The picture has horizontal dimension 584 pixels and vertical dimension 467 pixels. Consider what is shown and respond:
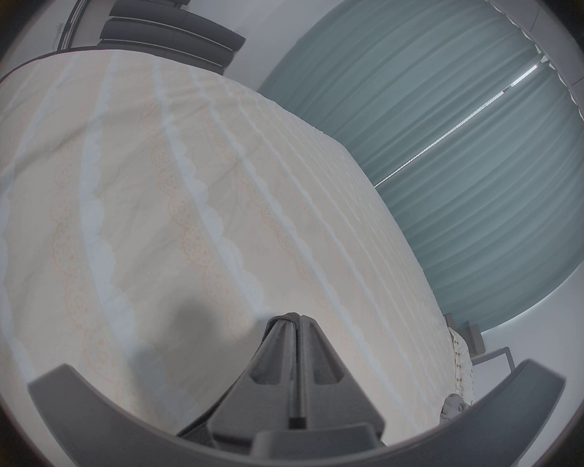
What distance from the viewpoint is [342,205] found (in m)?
0.32

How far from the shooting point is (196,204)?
0.12 m

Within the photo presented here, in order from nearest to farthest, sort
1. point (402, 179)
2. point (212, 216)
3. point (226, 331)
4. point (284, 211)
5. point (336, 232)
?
point (226, 331)
point (212, 216)
point (284, 211)
point (336, 232)
point (402, 179)

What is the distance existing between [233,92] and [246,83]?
2.09 m

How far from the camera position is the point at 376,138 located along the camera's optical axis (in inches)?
43.47

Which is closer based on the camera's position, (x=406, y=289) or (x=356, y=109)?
(x=406, y=289)

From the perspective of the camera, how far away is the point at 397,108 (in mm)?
930

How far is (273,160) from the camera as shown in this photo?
0.750ft

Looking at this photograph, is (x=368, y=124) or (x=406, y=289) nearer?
(x=406, y=289)

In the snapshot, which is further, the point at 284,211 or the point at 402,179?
the point at 402,179

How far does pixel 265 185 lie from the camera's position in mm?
187

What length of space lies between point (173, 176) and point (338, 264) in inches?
7.80

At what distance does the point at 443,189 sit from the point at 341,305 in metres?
1.33

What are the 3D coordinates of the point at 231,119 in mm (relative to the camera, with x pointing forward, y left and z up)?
(214, 91, 171)

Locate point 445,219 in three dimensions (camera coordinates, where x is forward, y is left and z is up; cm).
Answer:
(94.8, -113.0, 10.7)

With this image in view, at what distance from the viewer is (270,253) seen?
14.2 cm

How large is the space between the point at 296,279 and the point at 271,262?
0.03 m

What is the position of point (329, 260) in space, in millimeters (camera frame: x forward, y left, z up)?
(196, -45, -33)

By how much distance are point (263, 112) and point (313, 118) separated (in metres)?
1.33

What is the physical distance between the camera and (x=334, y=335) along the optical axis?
0.14 m

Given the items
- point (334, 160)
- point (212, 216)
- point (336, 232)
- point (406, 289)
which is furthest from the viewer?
point (334, 160)

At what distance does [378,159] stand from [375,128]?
256mm

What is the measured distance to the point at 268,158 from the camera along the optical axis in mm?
223
